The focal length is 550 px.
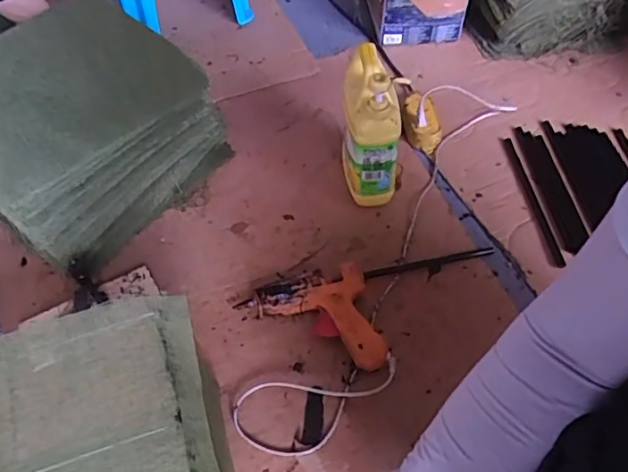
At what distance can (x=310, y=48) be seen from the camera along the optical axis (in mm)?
1178

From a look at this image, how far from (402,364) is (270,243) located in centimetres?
28.0

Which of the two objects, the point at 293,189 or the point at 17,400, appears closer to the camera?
the point at 17,400

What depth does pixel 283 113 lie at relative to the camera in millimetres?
1051

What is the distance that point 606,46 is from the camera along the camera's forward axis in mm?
1129

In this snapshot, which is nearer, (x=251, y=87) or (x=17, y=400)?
(x=17, y=400)

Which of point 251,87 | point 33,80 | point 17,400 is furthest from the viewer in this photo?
point 251,87

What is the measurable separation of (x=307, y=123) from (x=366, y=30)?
1.001 ft

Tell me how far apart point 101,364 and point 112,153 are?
1.291 feet

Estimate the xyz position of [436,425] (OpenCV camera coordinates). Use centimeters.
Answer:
(8.9, 13.8, 40.5)

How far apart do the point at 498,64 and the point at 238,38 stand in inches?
21.27

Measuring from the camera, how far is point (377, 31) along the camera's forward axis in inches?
45.29

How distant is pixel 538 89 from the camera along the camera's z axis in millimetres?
1068

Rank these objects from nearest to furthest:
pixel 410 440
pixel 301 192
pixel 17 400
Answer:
pixel 17 400 < pixel 410 440 < pixel 301 192

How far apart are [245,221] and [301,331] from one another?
0.219 meters

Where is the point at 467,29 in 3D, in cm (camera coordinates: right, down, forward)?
(30.7, -41.5, 113.6)

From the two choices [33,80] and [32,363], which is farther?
[33,80]

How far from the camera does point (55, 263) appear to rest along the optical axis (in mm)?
836

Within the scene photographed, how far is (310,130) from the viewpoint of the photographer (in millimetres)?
1023

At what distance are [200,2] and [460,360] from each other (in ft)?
3.249

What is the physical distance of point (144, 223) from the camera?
0.890 meters

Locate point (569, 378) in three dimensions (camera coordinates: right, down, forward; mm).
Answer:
(165, 92, 364)

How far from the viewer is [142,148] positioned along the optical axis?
81.8 centimetres
